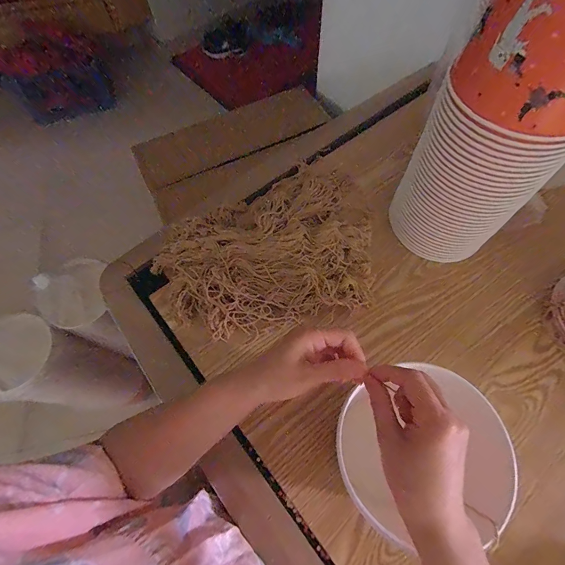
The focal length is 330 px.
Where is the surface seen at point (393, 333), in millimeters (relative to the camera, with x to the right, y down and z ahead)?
(167, 76, 489)

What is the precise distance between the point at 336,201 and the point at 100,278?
1.644ft

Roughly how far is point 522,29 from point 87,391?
91.8cm

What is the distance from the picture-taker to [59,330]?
680 mm

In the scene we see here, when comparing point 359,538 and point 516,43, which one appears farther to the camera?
point 359,538

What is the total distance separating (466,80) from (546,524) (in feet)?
1.708

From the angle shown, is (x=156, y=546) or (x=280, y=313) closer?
(x=156, y=546)

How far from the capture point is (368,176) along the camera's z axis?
61.8 centimetres

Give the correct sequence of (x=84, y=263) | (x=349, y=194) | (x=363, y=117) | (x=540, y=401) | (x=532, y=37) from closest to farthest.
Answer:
(x=532, y=37) → (x=540, y=401) → (x=349, y=194) → (x=84, y=263) → (x=363, y=117)

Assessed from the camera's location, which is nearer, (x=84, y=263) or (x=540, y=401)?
(x=540, y=401)

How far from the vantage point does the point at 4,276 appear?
1.899 ft

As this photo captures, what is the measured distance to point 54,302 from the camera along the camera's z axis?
0.654m

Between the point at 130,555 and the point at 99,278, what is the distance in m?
0.544

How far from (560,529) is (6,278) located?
2.955 ft

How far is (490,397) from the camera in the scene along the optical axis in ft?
1.478

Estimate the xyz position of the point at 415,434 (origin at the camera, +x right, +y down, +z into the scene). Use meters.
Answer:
(0.104, 0.119, 0.254)

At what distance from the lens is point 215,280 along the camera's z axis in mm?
478

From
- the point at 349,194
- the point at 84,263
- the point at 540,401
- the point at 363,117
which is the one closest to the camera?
the point at 540,401

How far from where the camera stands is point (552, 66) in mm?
276

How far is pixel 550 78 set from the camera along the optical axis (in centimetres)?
28.3

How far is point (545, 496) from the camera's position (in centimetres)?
40.3

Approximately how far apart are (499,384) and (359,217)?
325mm

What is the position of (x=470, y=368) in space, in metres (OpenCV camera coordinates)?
(0.270, 0.123, 0.465)
